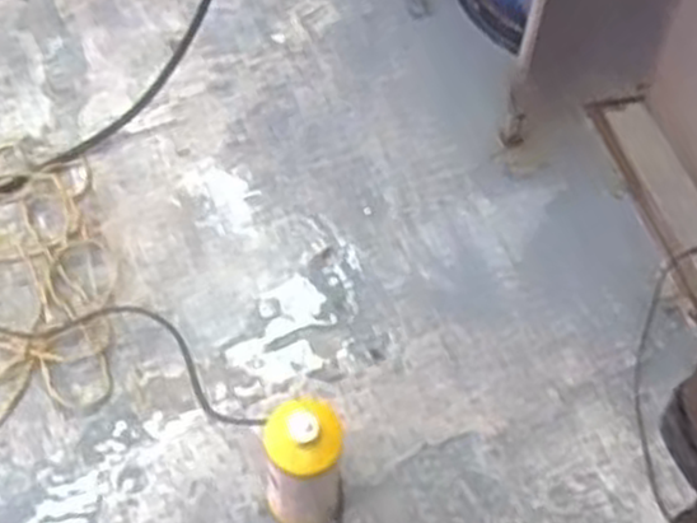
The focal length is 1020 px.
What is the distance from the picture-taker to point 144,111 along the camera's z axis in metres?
1.748

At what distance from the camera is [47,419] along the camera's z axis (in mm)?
1392

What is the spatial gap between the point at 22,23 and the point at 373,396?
3.339 ft

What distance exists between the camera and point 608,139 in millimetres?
1631

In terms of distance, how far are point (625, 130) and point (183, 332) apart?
0.769m

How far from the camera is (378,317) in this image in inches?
59.83

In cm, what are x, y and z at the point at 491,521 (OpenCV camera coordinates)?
(18.5, 33.5, 133.1)

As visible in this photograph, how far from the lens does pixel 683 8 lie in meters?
1.451

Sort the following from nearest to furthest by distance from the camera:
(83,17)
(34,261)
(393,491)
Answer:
(393,491)
(34,261)
(83,17)

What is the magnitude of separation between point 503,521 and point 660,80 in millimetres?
735

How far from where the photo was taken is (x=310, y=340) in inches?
58.80

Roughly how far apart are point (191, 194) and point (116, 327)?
0.930ft

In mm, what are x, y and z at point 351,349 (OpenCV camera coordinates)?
(4, 127, 1486)

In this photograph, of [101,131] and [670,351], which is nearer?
[670,351]

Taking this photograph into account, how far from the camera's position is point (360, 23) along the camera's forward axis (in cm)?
188.7

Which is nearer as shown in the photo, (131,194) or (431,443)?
(431,443)

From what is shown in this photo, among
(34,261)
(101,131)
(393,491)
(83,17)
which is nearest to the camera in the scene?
(393,491)

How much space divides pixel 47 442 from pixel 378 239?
579mm

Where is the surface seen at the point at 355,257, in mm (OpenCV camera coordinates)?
(11, -6, 1588)

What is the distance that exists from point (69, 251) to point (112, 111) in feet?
1.026

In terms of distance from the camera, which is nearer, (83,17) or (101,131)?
(101,131)

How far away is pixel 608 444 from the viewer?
4.546 feet

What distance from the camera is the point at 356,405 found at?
1.420 meters
